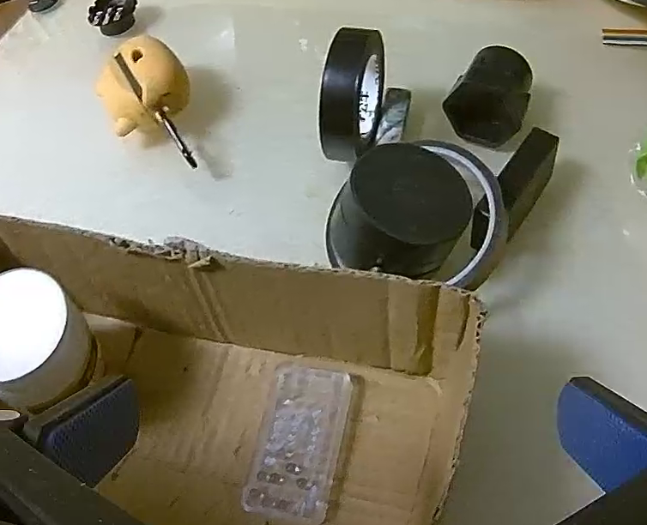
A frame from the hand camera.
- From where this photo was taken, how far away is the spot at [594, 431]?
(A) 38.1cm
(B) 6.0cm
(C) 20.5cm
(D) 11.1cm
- D
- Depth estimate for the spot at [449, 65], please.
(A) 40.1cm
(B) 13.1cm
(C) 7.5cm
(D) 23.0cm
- A
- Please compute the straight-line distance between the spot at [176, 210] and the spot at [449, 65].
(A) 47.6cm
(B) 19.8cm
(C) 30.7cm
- B
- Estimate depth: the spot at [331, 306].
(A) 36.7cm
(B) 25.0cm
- B
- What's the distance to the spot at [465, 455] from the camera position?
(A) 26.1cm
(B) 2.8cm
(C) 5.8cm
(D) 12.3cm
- A
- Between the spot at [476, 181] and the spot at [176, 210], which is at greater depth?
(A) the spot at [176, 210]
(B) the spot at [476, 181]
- A
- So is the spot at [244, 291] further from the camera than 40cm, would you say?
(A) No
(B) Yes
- A
